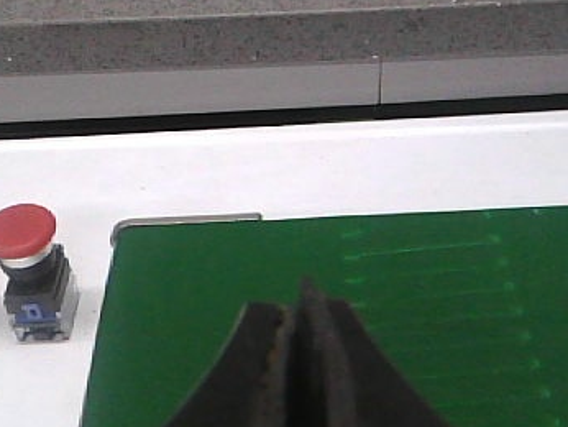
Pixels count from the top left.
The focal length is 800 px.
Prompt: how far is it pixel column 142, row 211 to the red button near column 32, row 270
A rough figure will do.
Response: 12 centimetres.

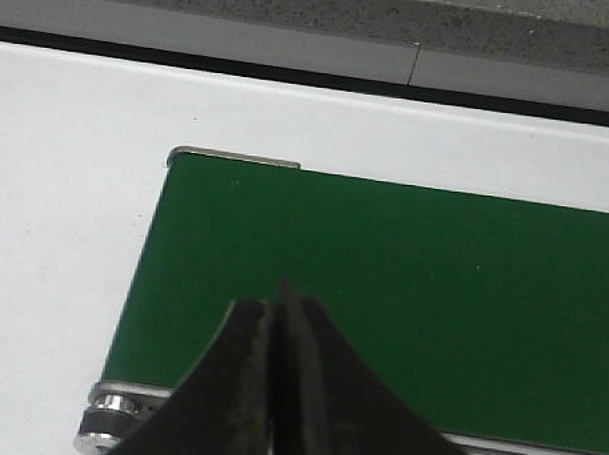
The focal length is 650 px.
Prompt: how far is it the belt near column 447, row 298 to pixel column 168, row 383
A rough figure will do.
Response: 15 centimetres.

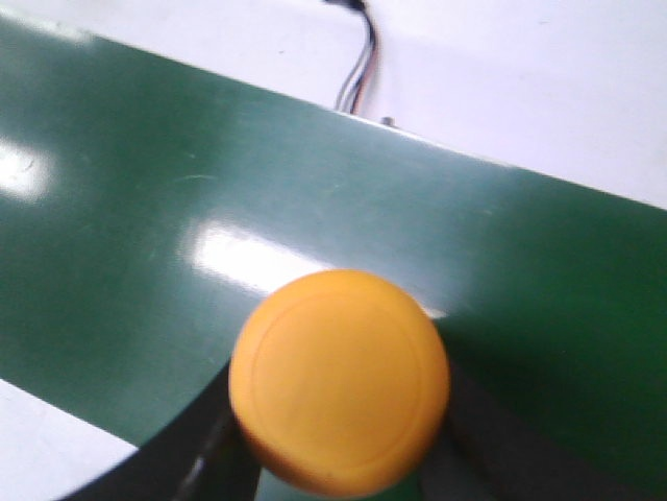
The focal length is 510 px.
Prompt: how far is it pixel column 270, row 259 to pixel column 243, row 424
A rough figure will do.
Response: 12 centimetres.

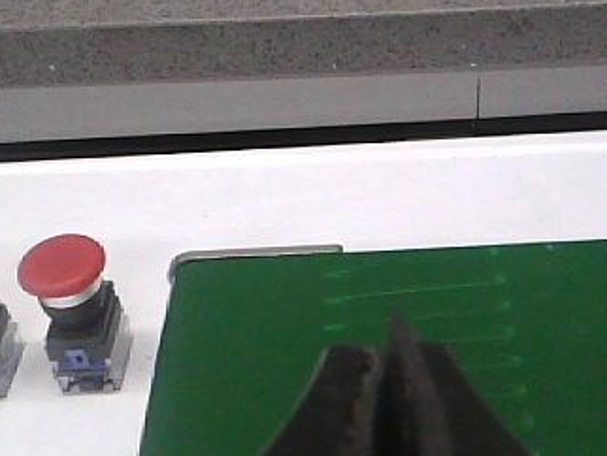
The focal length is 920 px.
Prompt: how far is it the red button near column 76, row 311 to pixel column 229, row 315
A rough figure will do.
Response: 8 centimetres.

